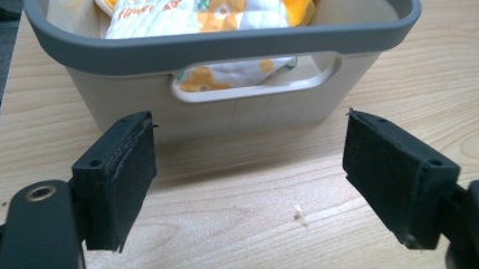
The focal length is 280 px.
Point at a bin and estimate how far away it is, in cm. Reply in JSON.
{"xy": [122, 70], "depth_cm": 11.3}
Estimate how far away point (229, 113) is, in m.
0.163
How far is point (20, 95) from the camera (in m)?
0.193
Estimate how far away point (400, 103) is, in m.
0.231
